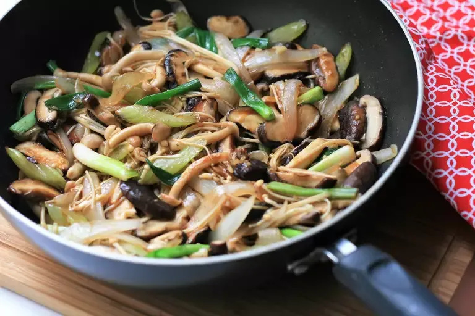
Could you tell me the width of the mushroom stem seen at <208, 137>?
0.006 metres

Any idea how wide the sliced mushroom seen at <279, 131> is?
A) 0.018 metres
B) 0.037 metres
A

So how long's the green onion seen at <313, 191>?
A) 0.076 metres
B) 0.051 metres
B

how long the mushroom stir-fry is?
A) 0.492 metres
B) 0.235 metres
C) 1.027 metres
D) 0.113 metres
B

